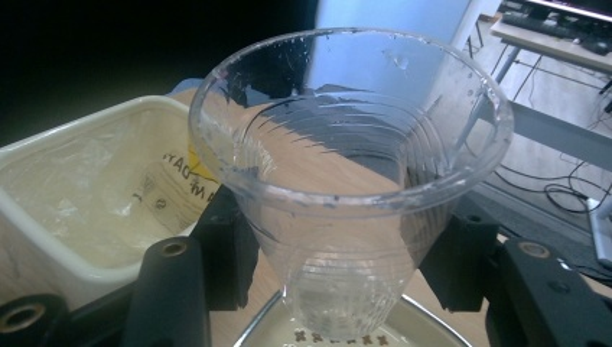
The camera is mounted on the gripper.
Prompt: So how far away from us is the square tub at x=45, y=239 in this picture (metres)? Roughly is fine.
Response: Approx. 0.18 metres.

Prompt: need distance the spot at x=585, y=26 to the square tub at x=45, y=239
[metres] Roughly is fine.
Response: Approx. 1.91 metres.

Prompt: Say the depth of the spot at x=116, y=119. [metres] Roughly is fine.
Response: Approx. 0.28 metres.

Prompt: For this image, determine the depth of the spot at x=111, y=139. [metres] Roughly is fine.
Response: Approx. 0.28 metres.

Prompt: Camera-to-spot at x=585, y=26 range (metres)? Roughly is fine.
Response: Approx. 1.35 metres.

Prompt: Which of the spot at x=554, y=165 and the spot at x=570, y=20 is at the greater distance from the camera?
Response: The spot at x=554, y=165.

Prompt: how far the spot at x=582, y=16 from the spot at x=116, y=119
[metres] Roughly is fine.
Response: Approx. 1.84 metres.

